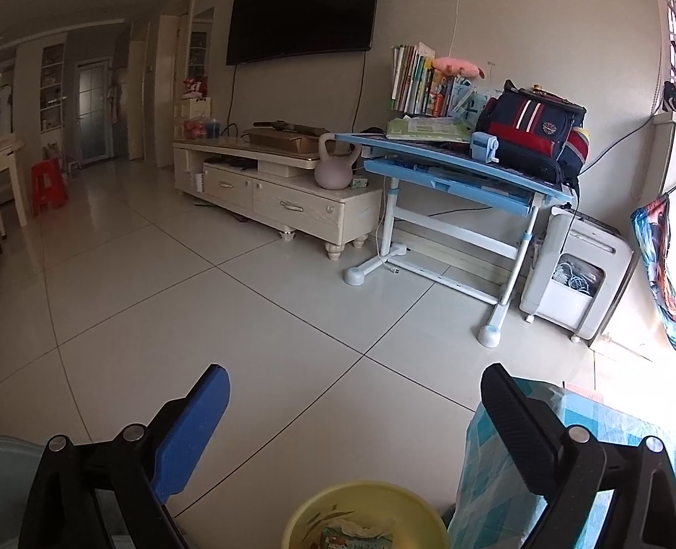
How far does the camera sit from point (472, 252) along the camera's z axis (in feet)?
4.57

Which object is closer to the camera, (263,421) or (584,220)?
(263,421)

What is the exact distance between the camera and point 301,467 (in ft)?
2.01

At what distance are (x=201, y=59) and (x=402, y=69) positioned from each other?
2.28m

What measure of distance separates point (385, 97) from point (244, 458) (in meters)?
1.54

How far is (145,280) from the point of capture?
46.78 inches

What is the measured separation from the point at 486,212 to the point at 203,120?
1.94 metres

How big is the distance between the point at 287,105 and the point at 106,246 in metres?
1.36

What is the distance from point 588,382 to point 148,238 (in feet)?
7.14

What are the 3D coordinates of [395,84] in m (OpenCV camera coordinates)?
(0.225, -0.777, 1.100)

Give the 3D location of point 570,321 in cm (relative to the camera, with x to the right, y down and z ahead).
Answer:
(91.7, 18.4, 98.8)

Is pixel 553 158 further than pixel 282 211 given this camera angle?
No

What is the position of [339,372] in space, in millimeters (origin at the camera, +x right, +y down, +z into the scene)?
(3, 282, 881)

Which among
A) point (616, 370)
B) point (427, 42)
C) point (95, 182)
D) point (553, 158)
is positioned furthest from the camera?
point (95, 182)

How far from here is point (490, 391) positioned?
92 mm

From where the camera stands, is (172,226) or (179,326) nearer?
(179,326)

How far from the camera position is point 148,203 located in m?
2.02

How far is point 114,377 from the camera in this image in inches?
29.49

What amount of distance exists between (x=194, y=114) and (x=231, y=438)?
93.92 inches

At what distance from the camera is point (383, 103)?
1359 mm

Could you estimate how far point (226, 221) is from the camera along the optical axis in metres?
1.76

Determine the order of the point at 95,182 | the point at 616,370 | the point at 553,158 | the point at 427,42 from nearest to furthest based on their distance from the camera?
the point at 553,158 → the point at 616,370 → the point at 427,42 → the point at 95,182

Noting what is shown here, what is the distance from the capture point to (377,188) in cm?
142.0
